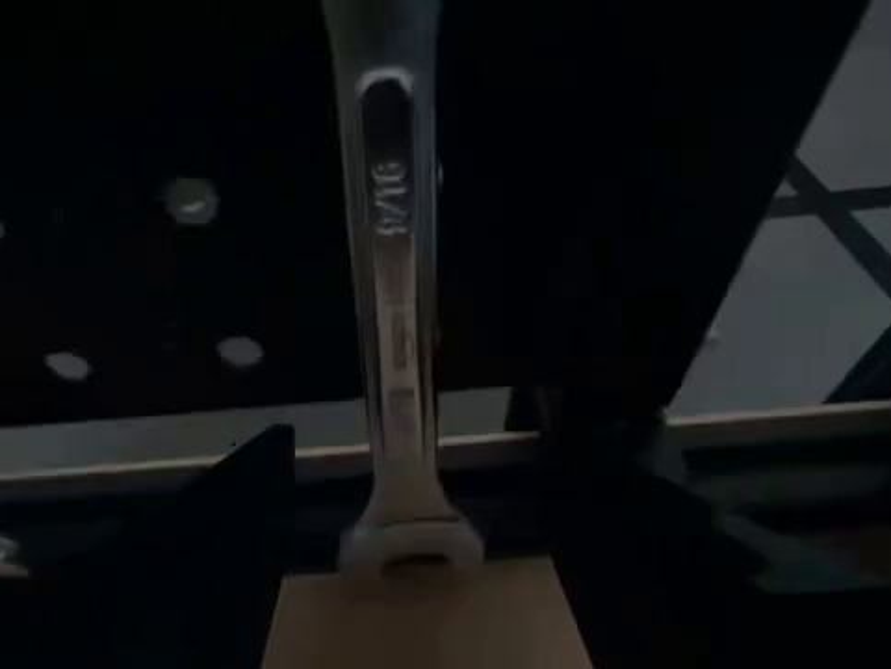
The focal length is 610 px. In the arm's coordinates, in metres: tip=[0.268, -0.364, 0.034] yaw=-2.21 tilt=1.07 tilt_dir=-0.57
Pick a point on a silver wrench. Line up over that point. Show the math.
Silver wrench: at (392, 335)
Spot straight below the gripper: (418, 441)
Error right in the picture ≈ -0.002 m
Error up in the picture ≈ 0.000 m
Picture right, in the arm's axes = (cos(yaw), sin(yaw)) = (cos(-2.21), sin(-2.21)) = (-0.597, -0.803)
Picture up, in the arm's axes = (-sin(yaw), cos(yaw)) = (0.803, -0.597)
Move = error right × picture right + error up × picture up = -0.002 × (-0.597, -0.803) + 0.000 × (0.803, -0.597) = (0.001, 0.002) m
Target = tip + move = (0.268, -0.364) + (0.001, 0.002) = (0.269, -0.362) m
Length of the move = √(0.001² + 0.002²) = 0.002 m
Lined up to begin with (within 0.02 m)? 0.002 < 0.02, so yes
